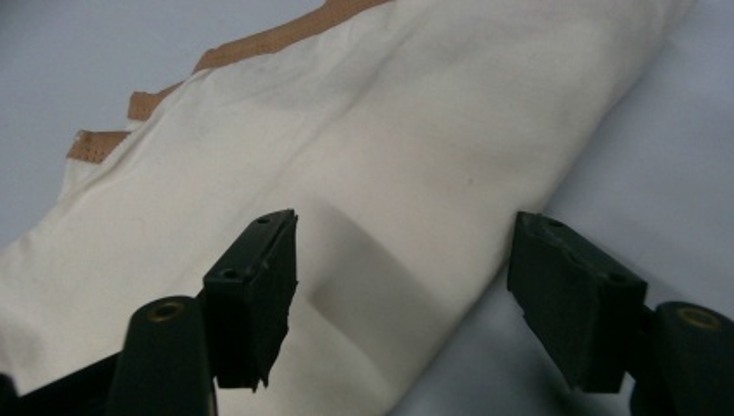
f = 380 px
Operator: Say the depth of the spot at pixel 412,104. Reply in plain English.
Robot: I'd estimate 11.7 cm.
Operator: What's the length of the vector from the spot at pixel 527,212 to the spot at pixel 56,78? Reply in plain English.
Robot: Around 23.4 cm.
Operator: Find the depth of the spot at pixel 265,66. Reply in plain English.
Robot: Estimated at 13.9 cm.
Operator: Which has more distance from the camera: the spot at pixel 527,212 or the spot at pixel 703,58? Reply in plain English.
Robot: The more distant is the spot at pixel 703,58.
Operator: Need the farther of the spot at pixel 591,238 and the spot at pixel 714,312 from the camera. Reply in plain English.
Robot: I think the spot at pixel 591,238.
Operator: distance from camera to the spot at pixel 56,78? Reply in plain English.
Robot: 19.3 cm.
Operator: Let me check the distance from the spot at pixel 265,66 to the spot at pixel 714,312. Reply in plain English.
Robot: roughly 14.1 cm
